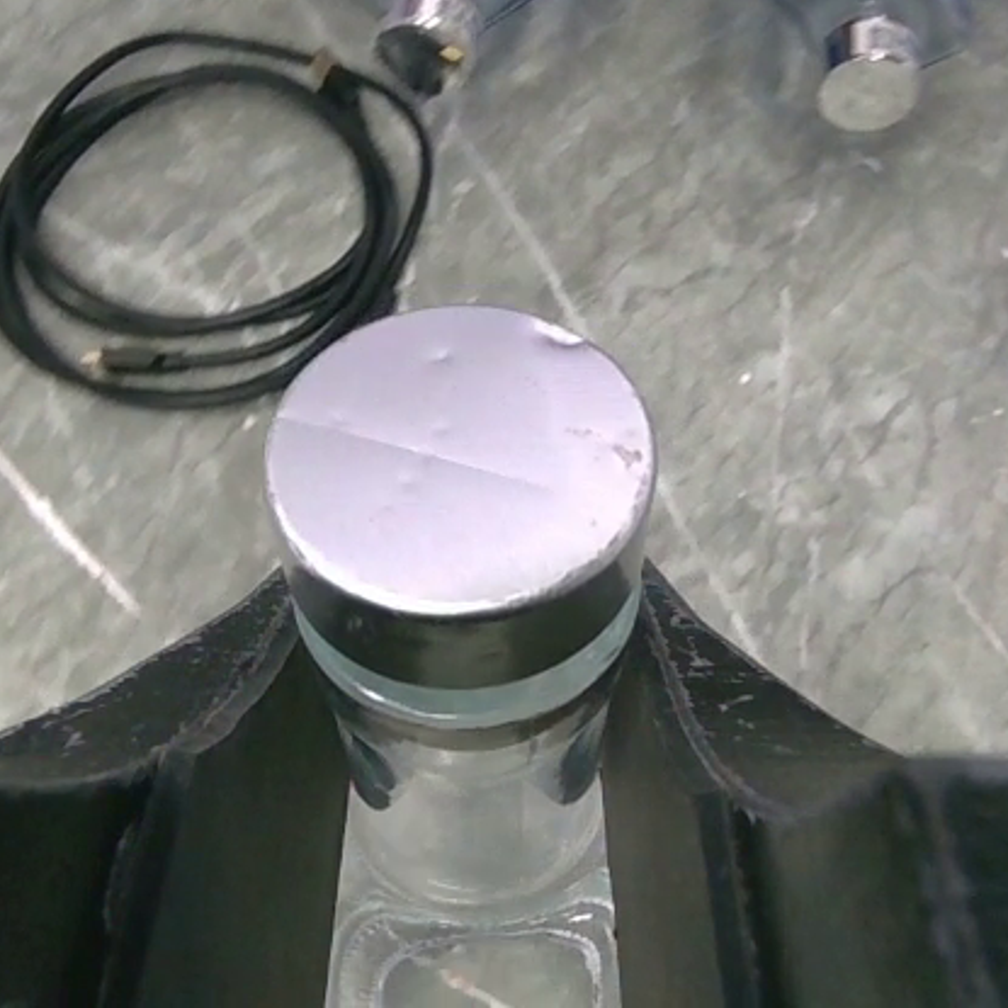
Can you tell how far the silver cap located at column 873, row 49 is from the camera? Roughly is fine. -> It's roughly 14 inches from the lens.
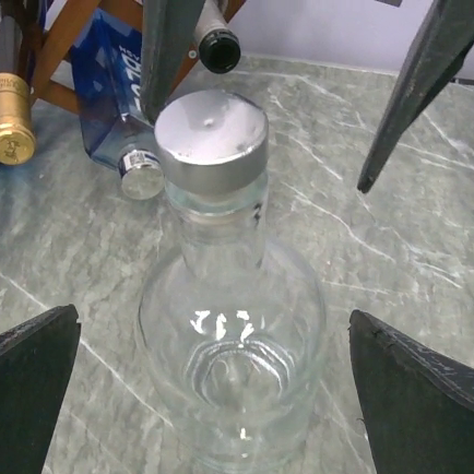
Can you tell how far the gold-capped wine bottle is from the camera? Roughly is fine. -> It's roughly 14 inches from the lens.
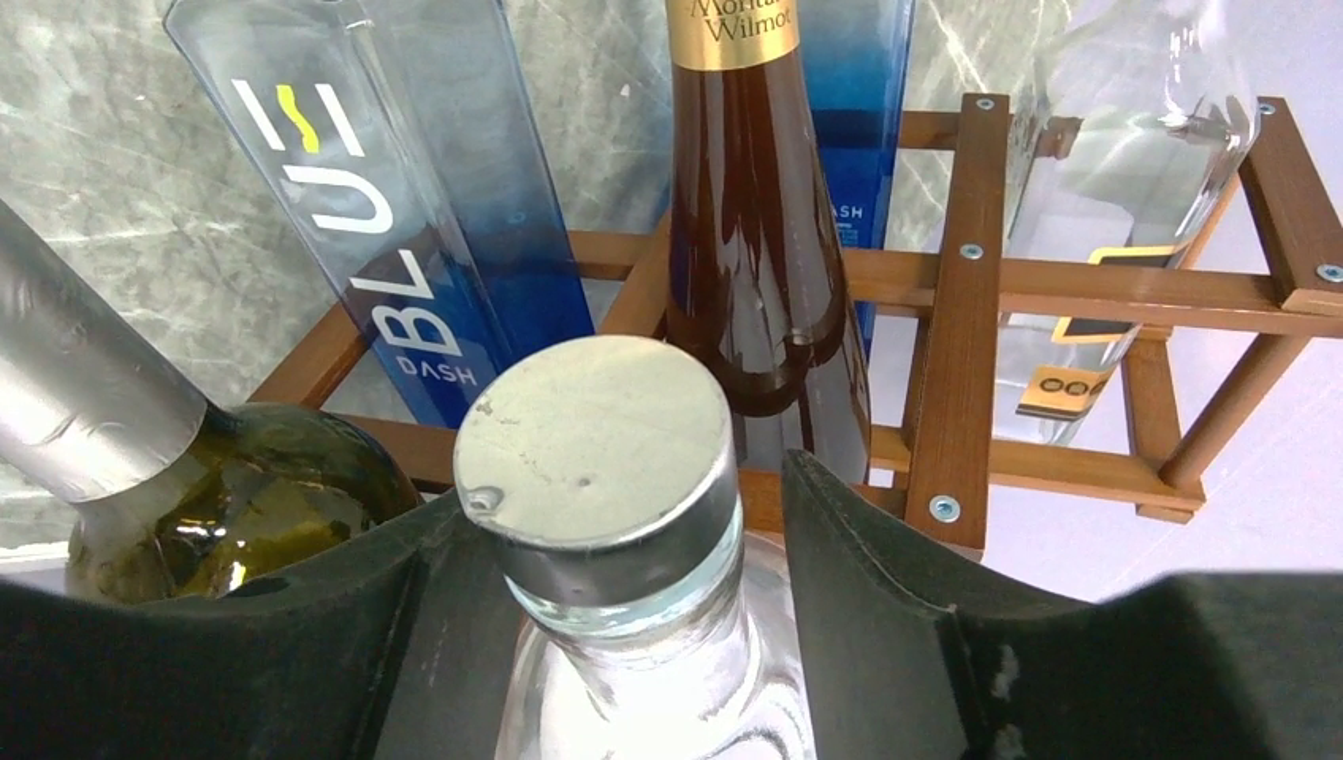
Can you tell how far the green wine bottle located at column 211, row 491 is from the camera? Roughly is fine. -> It's roughly 5 inches from the lens.
